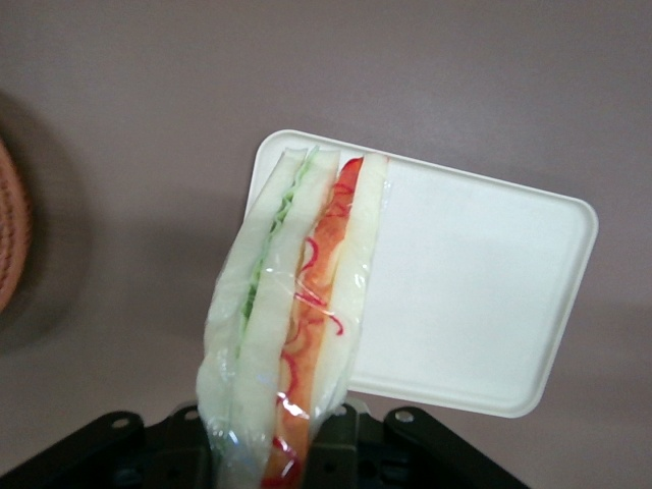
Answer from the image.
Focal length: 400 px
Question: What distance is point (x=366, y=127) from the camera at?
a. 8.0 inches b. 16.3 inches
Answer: b

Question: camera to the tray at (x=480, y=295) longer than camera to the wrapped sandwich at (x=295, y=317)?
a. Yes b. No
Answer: a

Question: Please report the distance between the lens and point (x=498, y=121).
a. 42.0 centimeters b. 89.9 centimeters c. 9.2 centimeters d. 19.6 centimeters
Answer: a

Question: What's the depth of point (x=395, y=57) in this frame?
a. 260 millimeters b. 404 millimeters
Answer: b

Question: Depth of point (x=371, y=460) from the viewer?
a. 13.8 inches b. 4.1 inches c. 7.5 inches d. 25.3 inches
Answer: b

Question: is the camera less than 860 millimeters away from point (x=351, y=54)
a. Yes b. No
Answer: a

